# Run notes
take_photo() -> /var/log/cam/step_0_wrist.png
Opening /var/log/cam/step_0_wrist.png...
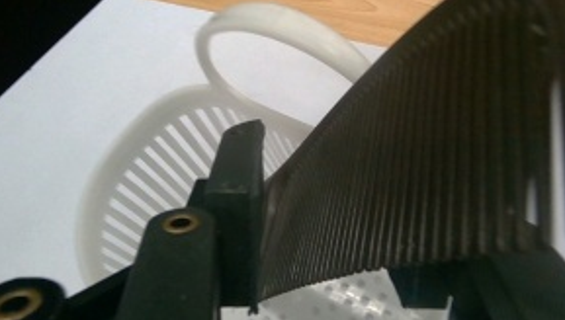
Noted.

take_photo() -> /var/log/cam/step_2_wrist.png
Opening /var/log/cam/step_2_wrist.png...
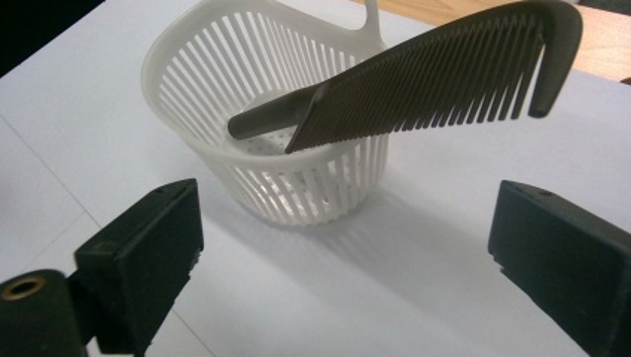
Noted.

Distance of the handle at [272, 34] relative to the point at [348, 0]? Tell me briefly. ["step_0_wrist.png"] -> Estimated: 10.6 inches.
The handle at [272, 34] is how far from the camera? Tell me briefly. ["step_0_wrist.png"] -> 4.6 inches from the camera.
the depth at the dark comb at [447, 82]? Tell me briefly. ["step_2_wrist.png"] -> Approximately 4.0 inches.
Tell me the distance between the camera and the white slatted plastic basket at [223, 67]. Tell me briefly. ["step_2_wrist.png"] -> About 8.9 inches from the camera.
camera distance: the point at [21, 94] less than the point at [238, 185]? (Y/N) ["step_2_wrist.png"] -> N
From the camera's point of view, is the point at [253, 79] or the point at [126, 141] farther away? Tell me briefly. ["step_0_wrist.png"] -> The point at [253, 79] is more distant.
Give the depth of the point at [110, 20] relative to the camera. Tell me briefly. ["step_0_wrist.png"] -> 16.8 inches, roughly.
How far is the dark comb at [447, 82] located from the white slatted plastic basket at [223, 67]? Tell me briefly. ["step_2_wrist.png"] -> It comes to 6.7 inches.
